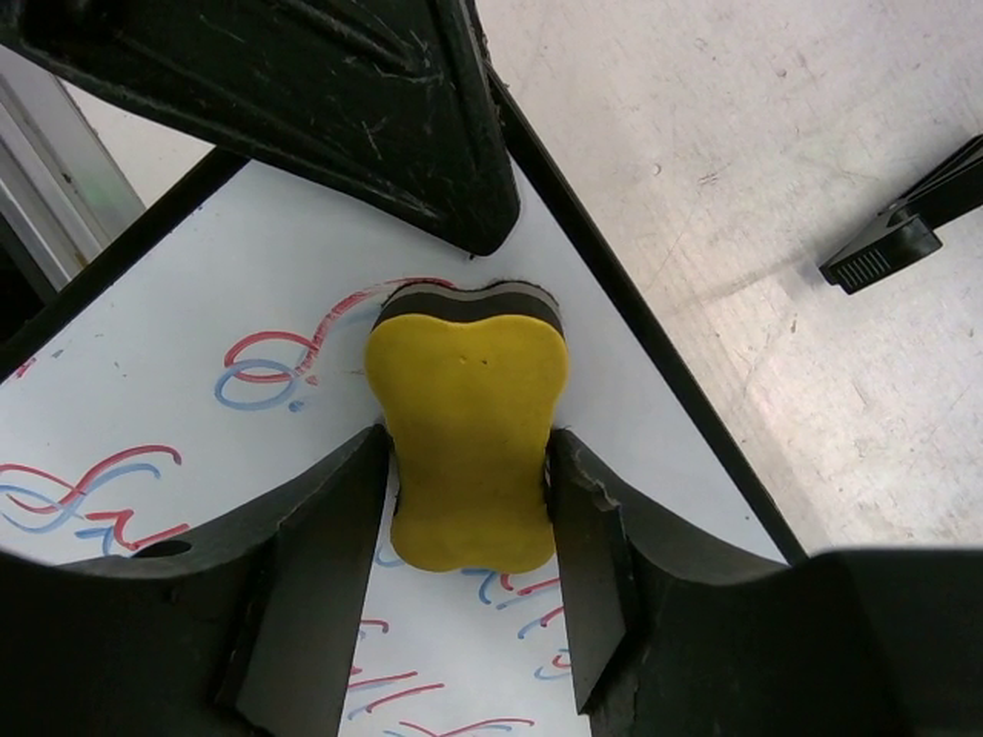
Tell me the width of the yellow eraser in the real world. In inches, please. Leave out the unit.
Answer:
1.4
